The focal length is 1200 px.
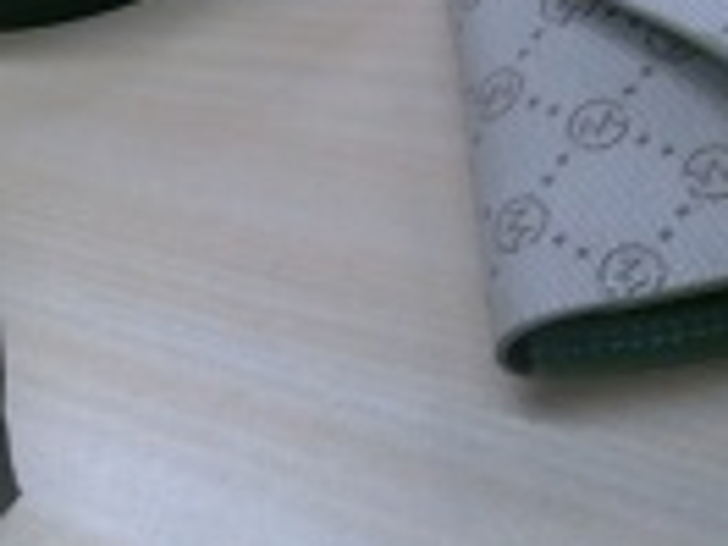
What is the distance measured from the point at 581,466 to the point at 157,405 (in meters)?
0.066

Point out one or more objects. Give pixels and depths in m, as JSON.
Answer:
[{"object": "grey key pouch", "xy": [692, 63], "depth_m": 0.171}]

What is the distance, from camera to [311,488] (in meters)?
0.174

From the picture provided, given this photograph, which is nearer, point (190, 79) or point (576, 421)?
point (576, 421)

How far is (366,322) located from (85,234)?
0.189 feet

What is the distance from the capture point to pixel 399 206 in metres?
0.199

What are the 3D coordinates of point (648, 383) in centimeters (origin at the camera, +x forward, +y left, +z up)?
(17.0, -4.0, -1.5)

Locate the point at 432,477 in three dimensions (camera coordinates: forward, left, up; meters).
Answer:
(0.170, -0.010, -0.028)

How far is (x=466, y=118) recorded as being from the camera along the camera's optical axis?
18.9 cm

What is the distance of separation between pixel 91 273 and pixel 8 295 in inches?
0.62

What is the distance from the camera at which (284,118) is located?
216 mm

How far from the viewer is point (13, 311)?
0.207 m

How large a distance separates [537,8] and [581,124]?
0.024m

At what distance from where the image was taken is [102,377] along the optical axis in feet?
0.635

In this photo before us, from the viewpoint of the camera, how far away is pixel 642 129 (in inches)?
6.64

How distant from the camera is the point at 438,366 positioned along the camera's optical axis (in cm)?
18.0

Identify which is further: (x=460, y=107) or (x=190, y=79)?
(x=190, y=79)

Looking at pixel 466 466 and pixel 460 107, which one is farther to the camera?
pixel 460 107
